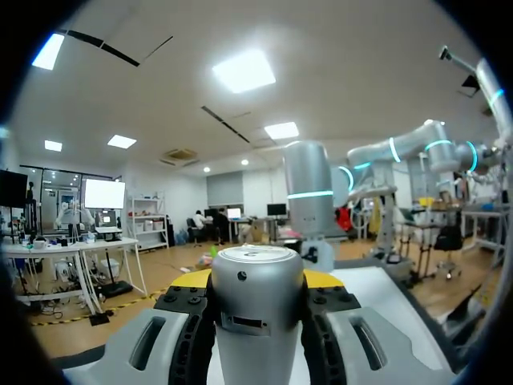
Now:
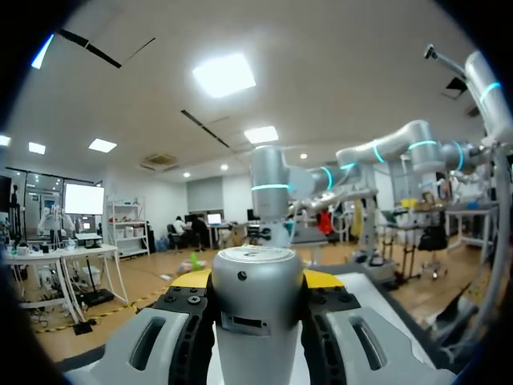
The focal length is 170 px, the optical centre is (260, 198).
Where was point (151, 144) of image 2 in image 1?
[172, 140]
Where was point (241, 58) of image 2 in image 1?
[261, 55]
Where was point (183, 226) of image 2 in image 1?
[202, 220]
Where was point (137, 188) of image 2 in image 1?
[157, 183]
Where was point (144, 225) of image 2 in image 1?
[164, 219]
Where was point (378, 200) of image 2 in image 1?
[397, 197]
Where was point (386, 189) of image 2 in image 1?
[405, 187]
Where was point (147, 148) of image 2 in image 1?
[167, 144]
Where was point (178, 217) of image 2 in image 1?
[198, 211]
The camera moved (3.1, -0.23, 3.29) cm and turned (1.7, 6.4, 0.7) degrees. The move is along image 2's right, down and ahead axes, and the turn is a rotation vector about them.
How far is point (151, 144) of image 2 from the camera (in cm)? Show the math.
Same point in image 1: (172, 140)
Lens distortion: too large to triangulate
Depth ≈ 296.0 cm
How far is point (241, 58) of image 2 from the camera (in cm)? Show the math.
Same point in image 1: (261, 55)
Lens distortion: too large to triangulate
Depth ≈ 129.3 cm
